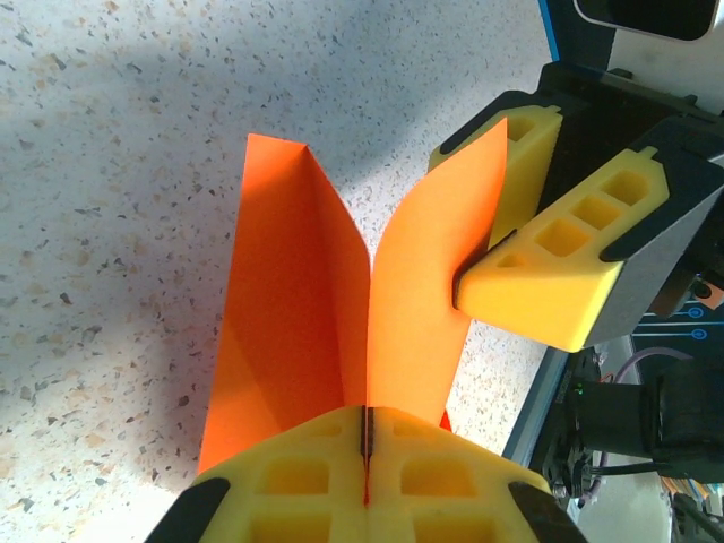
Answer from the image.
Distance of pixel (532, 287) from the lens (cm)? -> 11.4 cm.
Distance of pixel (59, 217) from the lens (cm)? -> 12.3 cm.
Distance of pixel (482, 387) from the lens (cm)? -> 30.3 cm.
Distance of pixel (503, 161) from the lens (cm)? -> 11.7 cm.
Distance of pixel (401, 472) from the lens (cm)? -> 6.6 cm.
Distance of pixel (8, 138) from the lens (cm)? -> 11.6 cm.
